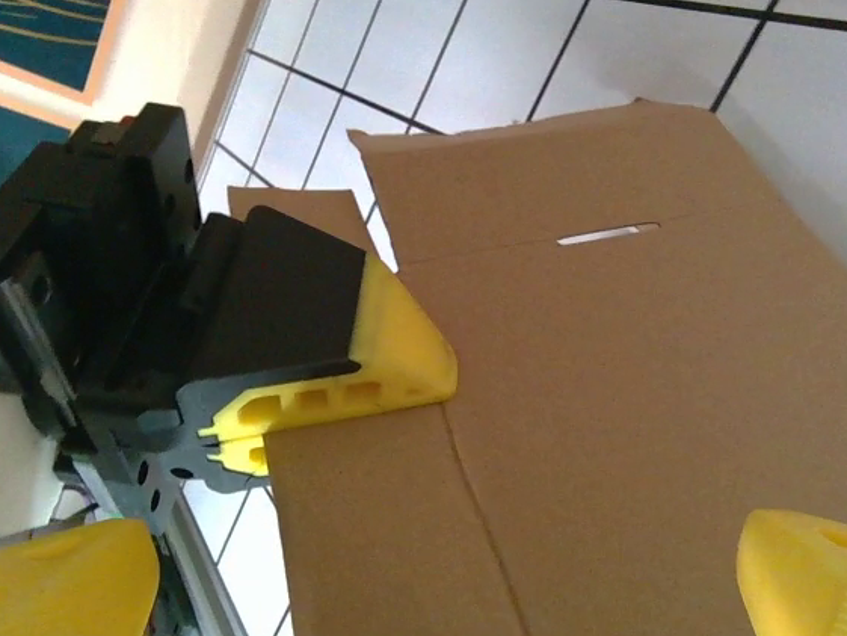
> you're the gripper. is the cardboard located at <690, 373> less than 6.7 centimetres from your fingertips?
No
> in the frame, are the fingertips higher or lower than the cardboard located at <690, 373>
Lower
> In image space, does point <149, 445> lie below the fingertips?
No
